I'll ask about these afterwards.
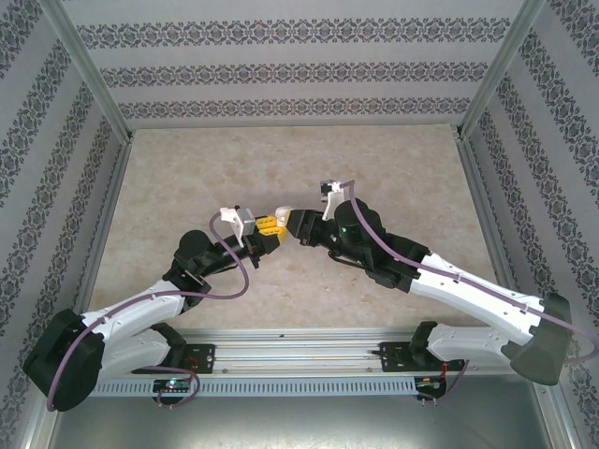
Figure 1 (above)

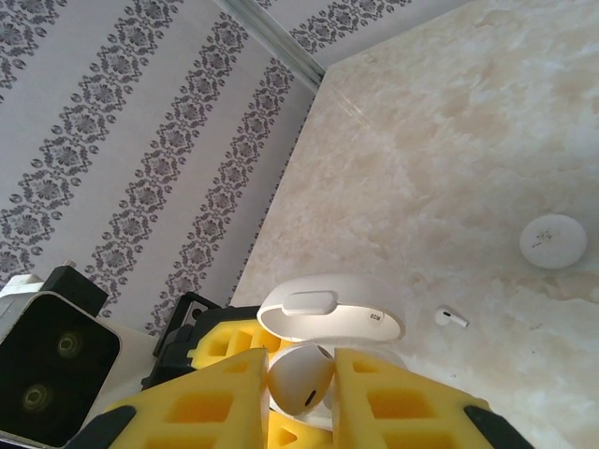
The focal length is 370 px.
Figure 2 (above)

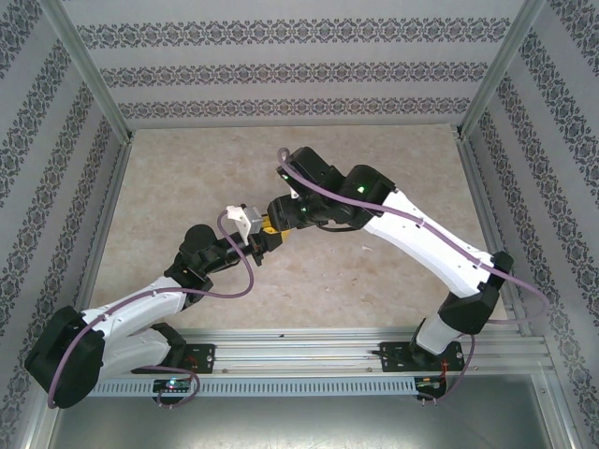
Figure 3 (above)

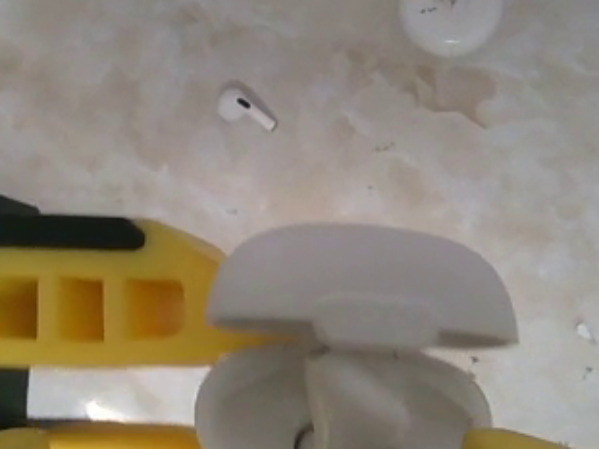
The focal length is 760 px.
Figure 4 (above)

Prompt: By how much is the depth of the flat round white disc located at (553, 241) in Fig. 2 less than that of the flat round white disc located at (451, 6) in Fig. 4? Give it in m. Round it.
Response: 0.05 m

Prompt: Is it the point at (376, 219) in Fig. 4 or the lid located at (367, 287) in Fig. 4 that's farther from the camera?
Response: the point at (376, 219) in Fig. 4

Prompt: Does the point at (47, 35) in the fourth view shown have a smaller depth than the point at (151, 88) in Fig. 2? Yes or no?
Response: yes

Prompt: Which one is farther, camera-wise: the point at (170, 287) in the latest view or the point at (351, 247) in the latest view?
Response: the point at (170, 287) in the latest view

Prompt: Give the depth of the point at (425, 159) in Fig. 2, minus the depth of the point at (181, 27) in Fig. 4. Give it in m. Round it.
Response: 0.08 m

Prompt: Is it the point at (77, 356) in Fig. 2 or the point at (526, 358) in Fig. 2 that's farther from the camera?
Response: the point at (526, 358) in Fig. 2

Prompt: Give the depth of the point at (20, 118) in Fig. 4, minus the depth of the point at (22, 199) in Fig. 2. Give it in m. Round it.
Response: -0.12 m

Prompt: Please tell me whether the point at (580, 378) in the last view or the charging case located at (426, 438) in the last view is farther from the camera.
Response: the point at (580, 378) in the last view

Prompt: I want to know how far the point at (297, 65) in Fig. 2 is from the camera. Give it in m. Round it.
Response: 0.83 m

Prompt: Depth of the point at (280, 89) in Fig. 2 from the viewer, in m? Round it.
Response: 0.82 m

